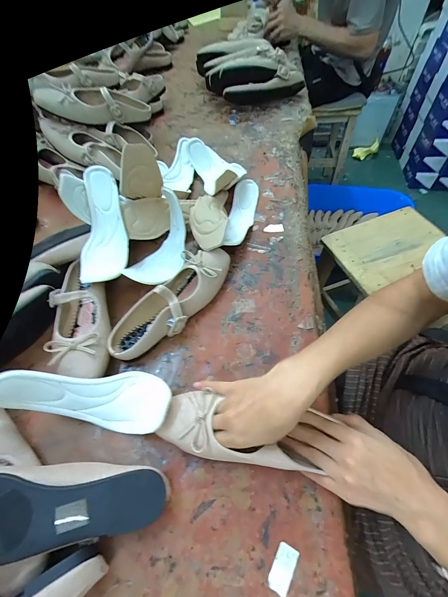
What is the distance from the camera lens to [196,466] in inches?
13.26

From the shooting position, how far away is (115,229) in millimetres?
502

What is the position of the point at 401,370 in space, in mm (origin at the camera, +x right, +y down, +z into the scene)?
(271, 111, 401)

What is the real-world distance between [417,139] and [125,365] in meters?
1.924

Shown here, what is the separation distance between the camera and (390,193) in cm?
134.0

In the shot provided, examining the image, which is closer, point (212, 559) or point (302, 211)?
point (212, 559)

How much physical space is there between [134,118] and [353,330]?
0.744 meters

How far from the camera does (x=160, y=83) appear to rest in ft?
2.747

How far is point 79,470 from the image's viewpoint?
313mm

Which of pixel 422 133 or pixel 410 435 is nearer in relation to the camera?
pixel 410 435

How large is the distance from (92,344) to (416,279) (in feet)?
1.426

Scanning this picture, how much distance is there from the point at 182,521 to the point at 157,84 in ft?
3.491

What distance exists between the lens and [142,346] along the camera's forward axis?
1.342 ft

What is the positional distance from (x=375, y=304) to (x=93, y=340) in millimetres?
386

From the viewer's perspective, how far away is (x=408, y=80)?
4.832 ft

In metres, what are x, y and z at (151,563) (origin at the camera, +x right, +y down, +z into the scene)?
(-0.079, 0.291, 0.289)

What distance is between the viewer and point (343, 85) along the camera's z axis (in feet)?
3.643

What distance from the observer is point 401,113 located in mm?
1584

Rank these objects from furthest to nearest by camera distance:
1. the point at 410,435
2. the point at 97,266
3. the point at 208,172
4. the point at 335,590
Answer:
1. the point at 208,172
2. the point at 97,266
3. the point at 410,435
4. the point at 335,590

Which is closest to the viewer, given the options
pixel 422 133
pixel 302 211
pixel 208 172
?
pixel 302 211

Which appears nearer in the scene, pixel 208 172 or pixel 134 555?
pixel 134 555

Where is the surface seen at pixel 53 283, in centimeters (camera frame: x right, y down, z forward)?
(-28.2, -2.4, 45.3)

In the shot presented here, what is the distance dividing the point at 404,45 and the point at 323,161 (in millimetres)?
832
